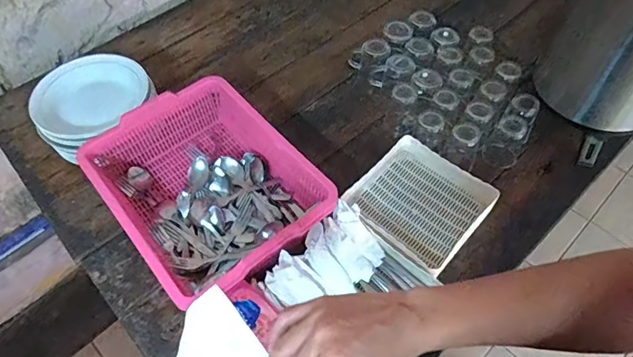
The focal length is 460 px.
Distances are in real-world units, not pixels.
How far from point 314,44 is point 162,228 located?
60.1 centimetres

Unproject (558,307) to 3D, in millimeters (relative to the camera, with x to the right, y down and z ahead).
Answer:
(205, 109, 387)

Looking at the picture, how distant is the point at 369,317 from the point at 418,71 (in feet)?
2.321

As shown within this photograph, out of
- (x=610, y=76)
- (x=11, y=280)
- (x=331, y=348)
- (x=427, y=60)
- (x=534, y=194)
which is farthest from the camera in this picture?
(x=11, y=280)

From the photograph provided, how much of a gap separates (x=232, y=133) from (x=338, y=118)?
23.8cm

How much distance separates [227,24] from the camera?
1.225 metres

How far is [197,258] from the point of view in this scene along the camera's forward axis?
773mm

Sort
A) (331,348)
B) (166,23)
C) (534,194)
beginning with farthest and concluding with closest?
1. (166,23)
2. (534,194)
3. (331,348)

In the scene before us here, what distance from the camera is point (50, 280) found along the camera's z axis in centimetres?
152.6

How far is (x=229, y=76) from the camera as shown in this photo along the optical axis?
1084mm

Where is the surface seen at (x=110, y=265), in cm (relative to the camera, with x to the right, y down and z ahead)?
(-37.1, 15.6, 82.4)

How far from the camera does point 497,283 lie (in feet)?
1.341

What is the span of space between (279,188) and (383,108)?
332mm

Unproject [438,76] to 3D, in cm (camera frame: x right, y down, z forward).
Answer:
(26.3, -22.0, 98.1)

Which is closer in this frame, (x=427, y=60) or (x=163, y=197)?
(x=163, y=197)

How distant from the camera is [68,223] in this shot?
866mm

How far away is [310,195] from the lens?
822mm

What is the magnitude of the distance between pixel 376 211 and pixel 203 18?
0.766 m

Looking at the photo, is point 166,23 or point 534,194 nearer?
point 534,194

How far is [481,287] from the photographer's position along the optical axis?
407 millimetres

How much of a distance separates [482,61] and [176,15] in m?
0.840

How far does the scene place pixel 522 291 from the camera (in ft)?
1.305

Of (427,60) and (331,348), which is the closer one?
(331,348)
